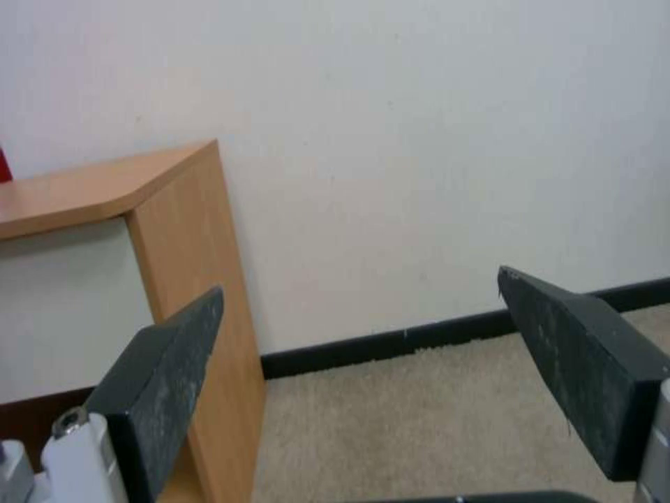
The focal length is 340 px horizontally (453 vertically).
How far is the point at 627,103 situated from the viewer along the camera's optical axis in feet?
2.43

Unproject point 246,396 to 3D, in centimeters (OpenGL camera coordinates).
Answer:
(-17.0, -20.8, -65.0)

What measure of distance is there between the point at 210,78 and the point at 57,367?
447 millimetres

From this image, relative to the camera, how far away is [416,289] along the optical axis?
83.3cm

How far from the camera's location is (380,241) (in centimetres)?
78.7

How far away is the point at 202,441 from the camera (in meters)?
0.45

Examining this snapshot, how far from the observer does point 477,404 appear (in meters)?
0.70

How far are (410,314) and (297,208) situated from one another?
34.6cm

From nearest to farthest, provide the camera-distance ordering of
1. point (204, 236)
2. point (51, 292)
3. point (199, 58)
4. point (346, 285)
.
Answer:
point (51, 292) < point (204, 236) < point (199, 58) < point (346, 285)

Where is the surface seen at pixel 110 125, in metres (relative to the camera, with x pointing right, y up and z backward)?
(-0.447, 0.188, -0.670)

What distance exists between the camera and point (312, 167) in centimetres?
72.7

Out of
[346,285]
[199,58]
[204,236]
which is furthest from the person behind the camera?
[346,285]

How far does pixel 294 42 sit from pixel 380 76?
0.577ft

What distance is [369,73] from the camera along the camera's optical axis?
0.68m

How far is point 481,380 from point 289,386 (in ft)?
1.45

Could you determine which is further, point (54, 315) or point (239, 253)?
point (239, 253)

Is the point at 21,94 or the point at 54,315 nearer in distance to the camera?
the point at 54,315

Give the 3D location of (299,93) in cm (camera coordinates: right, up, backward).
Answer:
(-7.2, 23.8, -68.3)

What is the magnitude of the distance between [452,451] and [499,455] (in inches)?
3.18

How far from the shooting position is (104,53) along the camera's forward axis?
63.5cm

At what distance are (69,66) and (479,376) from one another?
37.81 inches

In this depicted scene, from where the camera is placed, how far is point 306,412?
2.432ft

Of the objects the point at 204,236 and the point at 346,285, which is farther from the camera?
the point at 346,285
